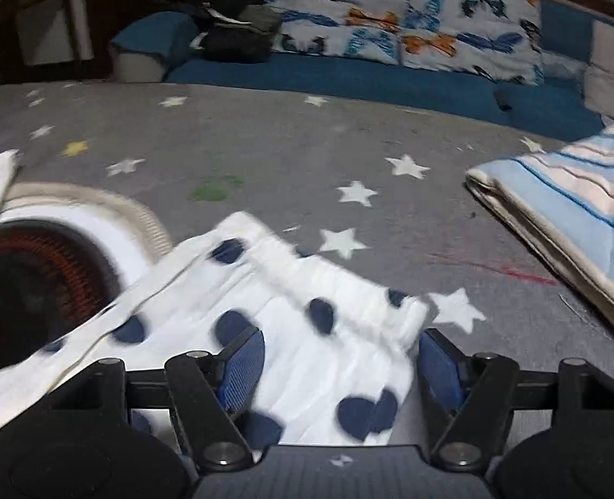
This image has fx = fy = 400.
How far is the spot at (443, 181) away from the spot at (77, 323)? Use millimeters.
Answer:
241 millimeters
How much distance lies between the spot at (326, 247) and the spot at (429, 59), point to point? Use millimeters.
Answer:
1380 millimeters
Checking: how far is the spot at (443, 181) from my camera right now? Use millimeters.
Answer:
259 millimeters
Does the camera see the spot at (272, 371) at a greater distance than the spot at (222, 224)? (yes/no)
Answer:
no
